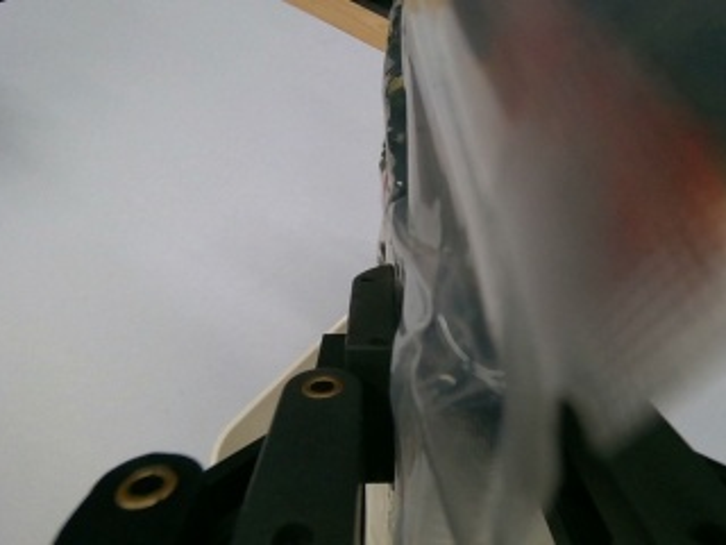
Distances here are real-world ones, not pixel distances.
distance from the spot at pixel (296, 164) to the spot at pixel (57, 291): 8 inches
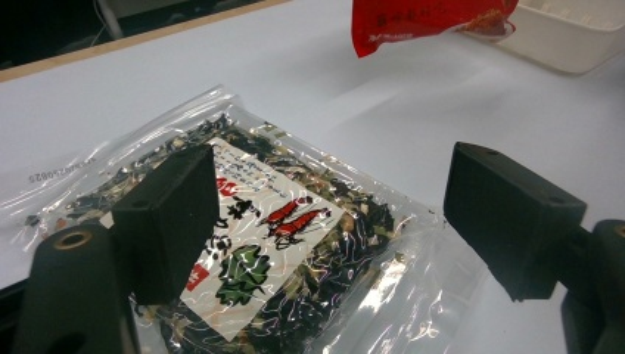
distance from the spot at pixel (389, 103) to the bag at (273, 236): 7 inches
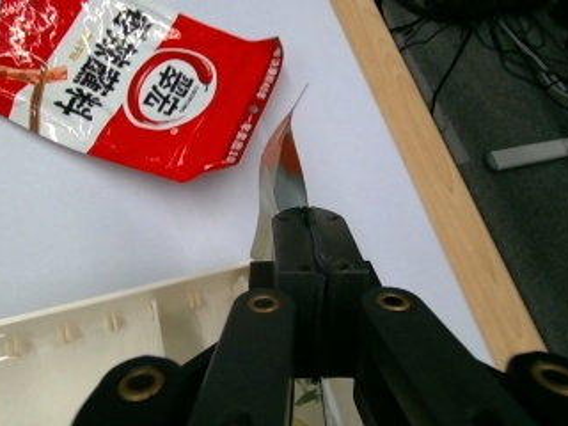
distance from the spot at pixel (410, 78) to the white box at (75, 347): 16 inches
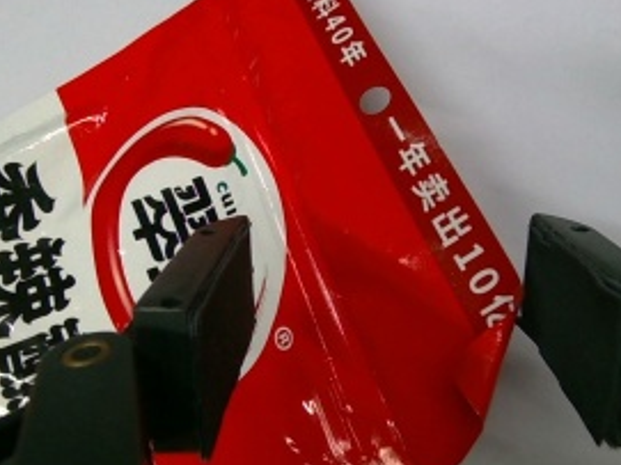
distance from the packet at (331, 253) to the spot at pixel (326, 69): 2 inches
